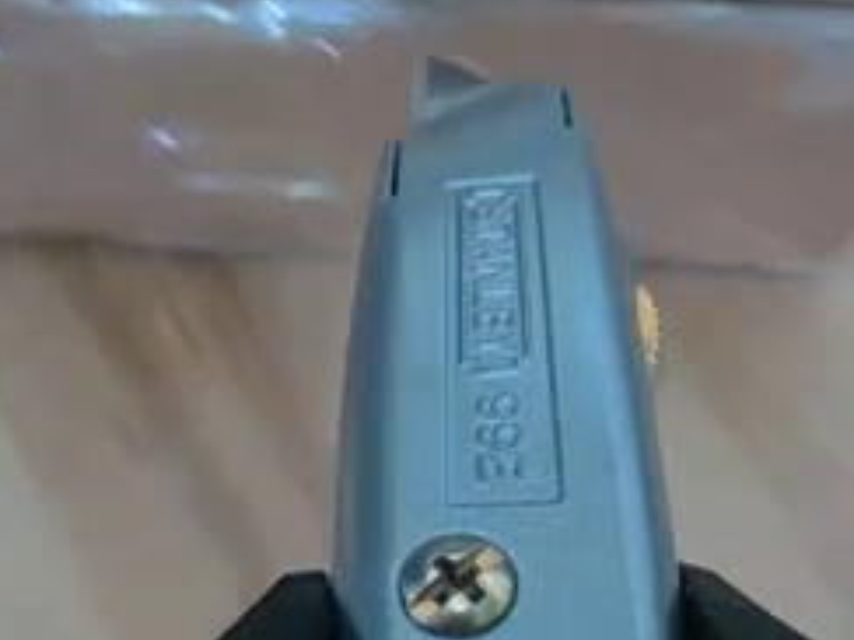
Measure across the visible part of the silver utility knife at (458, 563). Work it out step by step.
Physical span ≈ 2.9 cm
Edges: (334, 563), (673, 563)
Apparent span = 673 − 334 = 339 px
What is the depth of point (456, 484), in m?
0.099
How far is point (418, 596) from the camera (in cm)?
9.4
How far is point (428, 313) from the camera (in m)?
0.109
